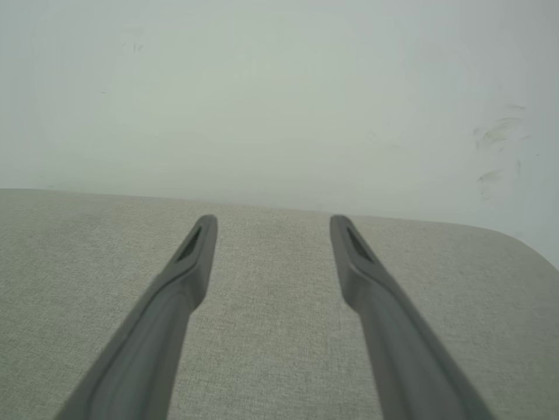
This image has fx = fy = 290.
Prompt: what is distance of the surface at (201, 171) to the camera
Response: Around 680 millimeters

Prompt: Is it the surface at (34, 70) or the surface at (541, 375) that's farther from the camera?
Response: The surface at (34, 70)

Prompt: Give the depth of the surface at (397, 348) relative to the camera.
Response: Around 63 millimeters

